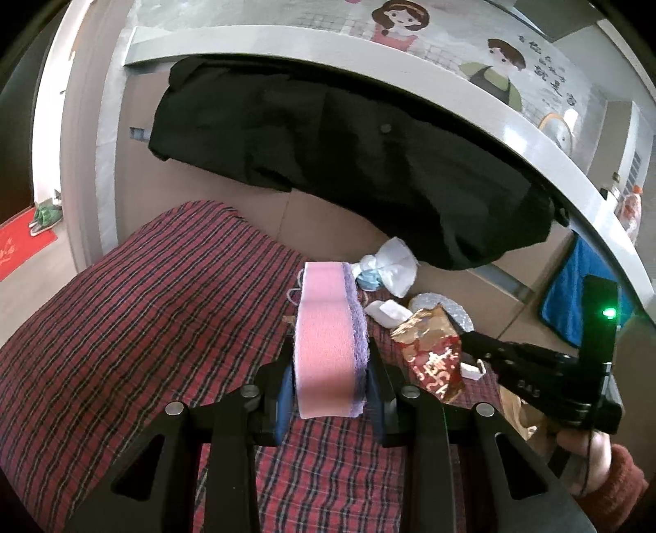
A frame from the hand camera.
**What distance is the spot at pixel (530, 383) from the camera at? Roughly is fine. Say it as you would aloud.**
twelve centimetres

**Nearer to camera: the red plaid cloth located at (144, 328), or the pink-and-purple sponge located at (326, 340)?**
the pink-and-purple sponge

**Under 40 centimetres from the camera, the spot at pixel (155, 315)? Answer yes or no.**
yes

